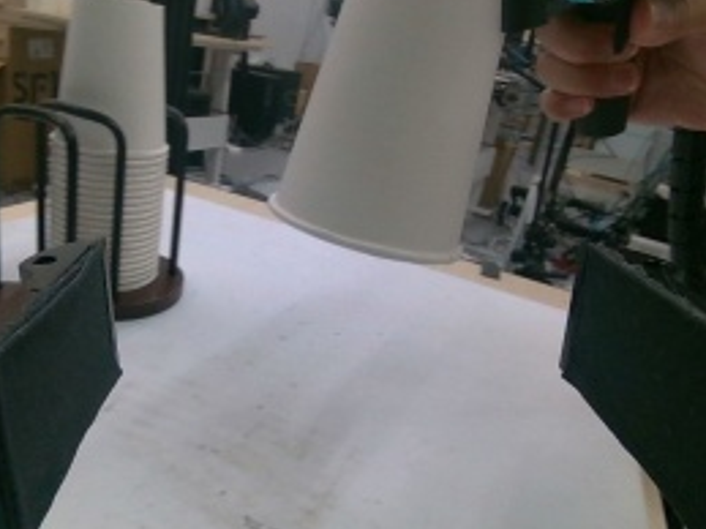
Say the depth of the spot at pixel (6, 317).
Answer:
6.9 centimeters.
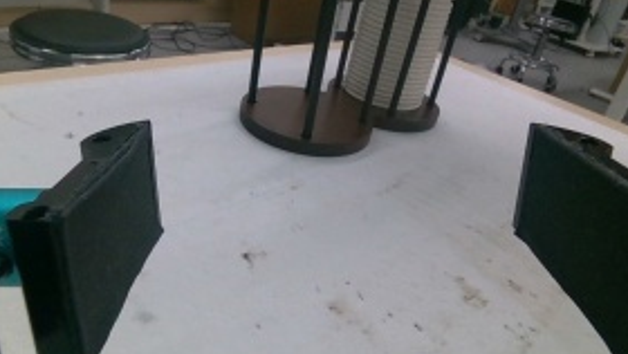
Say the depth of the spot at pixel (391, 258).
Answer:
27.1 centimeters.
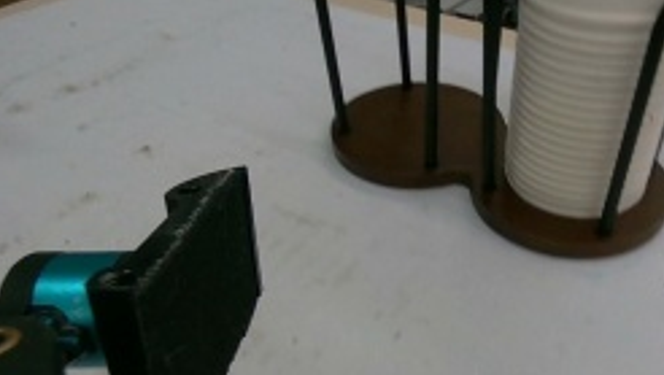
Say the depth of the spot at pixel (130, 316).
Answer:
7.4 centimeters.
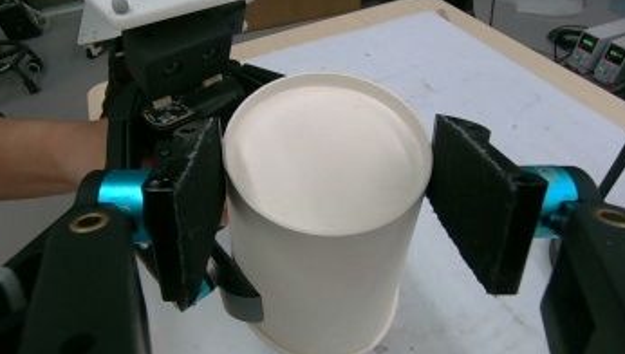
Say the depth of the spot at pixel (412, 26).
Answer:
58.8 centimeters.
